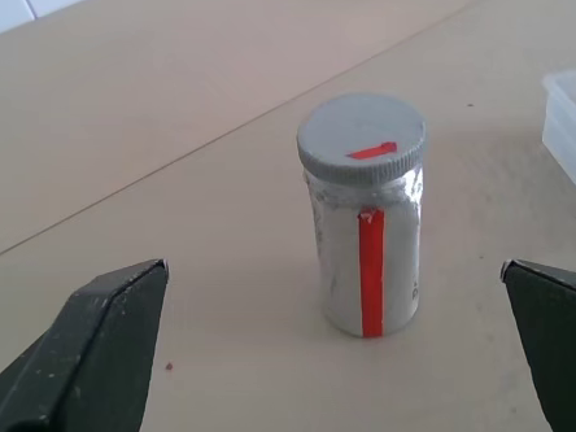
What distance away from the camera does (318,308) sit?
25.7cm

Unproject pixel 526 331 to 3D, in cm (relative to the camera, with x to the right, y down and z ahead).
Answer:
(4.5, 2.2, 9.5)

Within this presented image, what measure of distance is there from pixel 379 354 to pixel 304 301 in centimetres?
4.8

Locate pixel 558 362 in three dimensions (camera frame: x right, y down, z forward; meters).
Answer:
(0.045, 0.025, 0.083)

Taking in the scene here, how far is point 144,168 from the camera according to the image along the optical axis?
0.37 m

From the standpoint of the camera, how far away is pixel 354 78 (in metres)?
0.41

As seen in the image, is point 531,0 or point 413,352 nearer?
point 413,352

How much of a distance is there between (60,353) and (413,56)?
1.350 feet

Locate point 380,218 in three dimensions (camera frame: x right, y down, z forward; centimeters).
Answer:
(3.4, 0.1, 19.0)

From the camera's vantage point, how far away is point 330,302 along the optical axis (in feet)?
0.78

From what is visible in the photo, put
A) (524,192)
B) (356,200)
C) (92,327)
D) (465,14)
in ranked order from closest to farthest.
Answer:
(92,327), (356,200), (524,192), (465,14)

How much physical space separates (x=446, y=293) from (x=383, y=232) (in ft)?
0.26

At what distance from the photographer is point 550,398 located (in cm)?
8.5

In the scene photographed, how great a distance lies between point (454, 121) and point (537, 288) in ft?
0.93

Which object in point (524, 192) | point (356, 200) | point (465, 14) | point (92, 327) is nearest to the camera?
point (92, 327)

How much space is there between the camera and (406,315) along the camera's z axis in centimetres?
23.7

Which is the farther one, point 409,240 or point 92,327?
point 409,240

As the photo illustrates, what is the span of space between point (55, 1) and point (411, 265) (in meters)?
0.61

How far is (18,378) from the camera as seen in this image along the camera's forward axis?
2.45 inches

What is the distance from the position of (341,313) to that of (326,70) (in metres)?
0.26

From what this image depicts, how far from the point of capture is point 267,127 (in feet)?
1.25

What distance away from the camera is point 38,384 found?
0.06m
